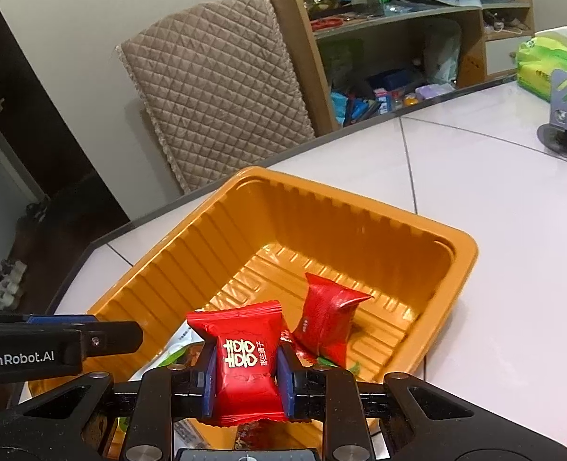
Operator: what is distance of the chair seen at (215, 96) to the camera
(1) 154.9cm
(2) 93.1cm
Robot: 2
Operator: Using depth, how far is the tray seen at (414, 234) from the chair seen at (215, 96)?
(1) 84.6cm
(2) 48.4cm
Robot: 1
Operator: Kindly provide the distance between pixel (291, 64) and the table seen at (508, 205).
(1) 42.6cm
(2) 147.5cm
(3) 22.9cm
(4) 79.3cm
Robot: 4
Operator: Please report the distance between the lens and pixel (396, 318).
(1) 11.6cm
(2) 24.8cm
Robot: 2
Operator: Let me check the distance from pixel (396, 318) to pixel (262, 190).
(1) 8.9cm
(2) 2.8cm
(3) 15.8cm
(4) 5.0cm
Robot: 3
